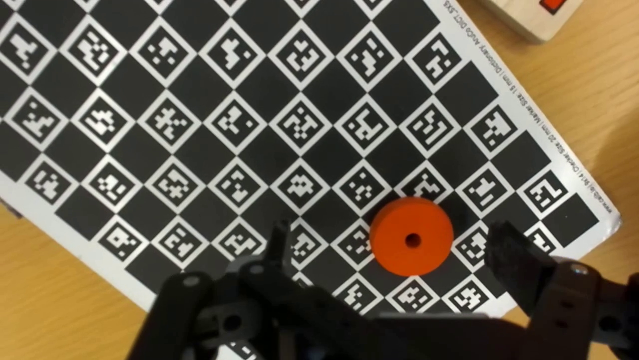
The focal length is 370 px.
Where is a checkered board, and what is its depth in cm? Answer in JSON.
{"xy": [211, 118], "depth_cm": 15.8}
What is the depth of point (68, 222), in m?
0.170
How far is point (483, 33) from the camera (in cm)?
15.5
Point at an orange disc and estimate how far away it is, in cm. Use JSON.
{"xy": [411, 228], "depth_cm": 16.2}
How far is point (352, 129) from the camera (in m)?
0.160
